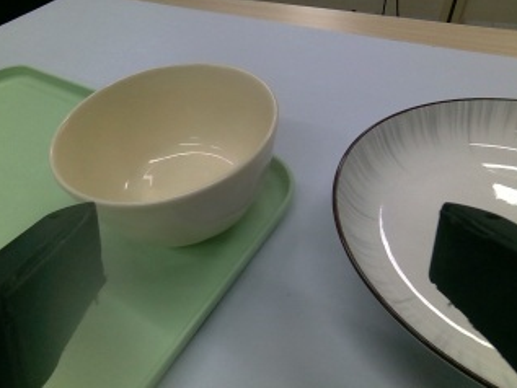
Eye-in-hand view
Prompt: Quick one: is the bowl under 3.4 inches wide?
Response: Nope.

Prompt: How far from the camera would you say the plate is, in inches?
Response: The distance from the camera to the plate is 8.6 inches.

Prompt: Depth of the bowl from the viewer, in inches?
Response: The depth of the bowl is 9.9 inches.

